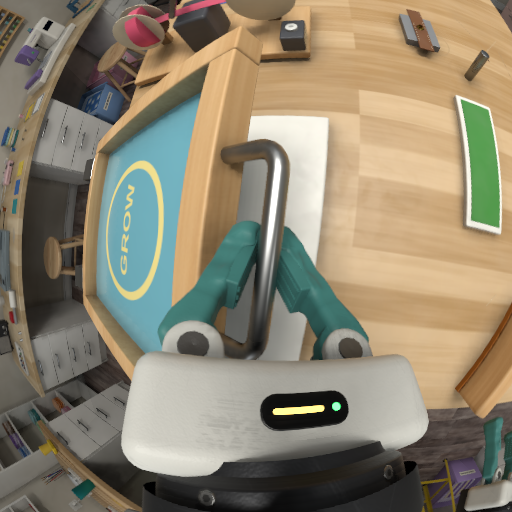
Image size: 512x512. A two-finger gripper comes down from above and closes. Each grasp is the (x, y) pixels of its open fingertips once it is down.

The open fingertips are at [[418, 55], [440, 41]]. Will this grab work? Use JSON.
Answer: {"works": true}

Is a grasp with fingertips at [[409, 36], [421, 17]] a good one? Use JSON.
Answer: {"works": false, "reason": "finger_hits_object"}

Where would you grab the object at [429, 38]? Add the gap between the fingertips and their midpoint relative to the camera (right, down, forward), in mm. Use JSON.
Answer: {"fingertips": [[396, 27], [439, 38]], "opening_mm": 82, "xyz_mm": [275, -378, 201]}

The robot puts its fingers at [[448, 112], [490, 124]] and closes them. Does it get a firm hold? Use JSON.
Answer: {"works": false, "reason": "off_balance"}

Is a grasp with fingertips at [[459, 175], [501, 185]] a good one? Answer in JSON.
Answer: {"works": true}

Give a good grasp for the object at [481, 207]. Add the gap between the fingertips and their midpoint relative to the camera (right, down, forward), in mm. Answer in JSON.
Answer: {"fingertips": [[455, 153], [501, 169]], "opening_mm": 90, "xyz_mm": [312, -132, 205]}

